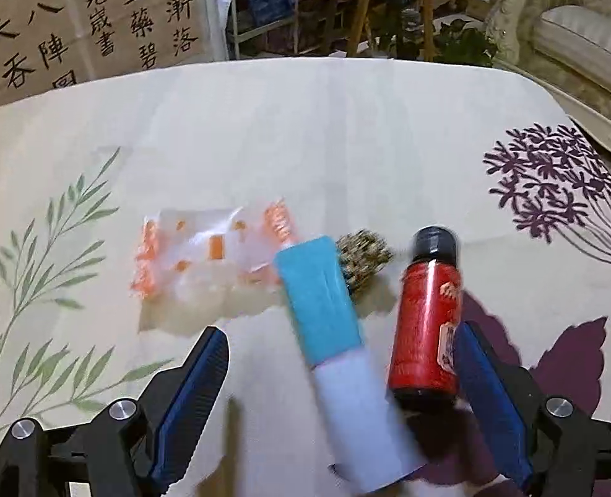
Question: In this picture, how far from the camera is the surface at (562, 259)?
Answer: 15.4 cm

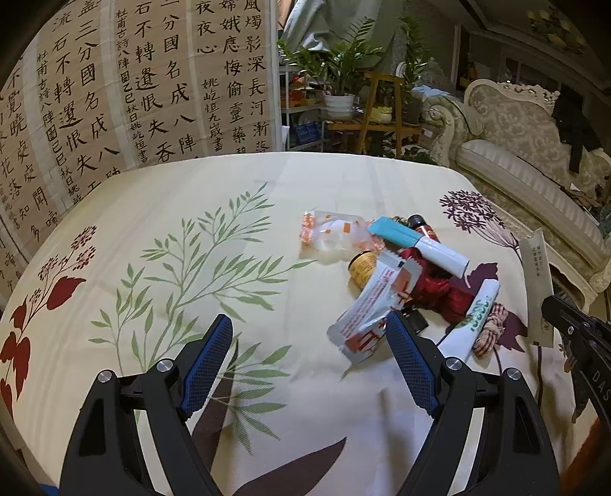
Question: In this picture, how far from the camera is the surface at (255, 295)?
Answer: 17.0 cm

